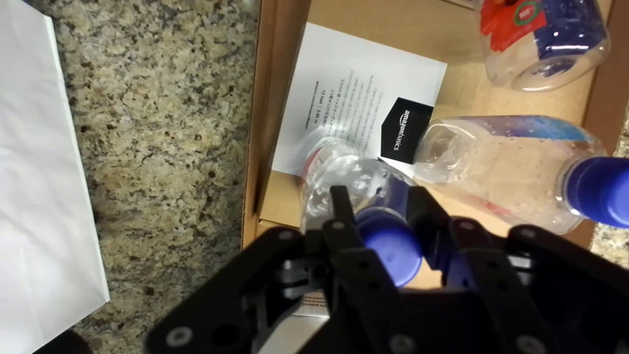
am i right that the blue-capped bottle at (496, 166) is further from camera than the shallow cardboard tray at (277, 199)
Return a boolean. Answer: False
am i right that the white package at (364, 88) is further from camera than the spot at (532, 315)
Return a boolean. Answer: True
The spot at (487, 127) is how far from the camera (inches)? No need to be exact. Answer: 9 inches
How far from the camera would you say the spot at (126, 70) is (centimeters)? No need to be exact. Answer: 32 centimeters
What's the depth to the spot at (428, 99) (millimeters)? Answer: 317 millimeters
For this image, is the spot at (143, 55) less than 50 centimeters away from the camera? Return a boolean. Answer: True
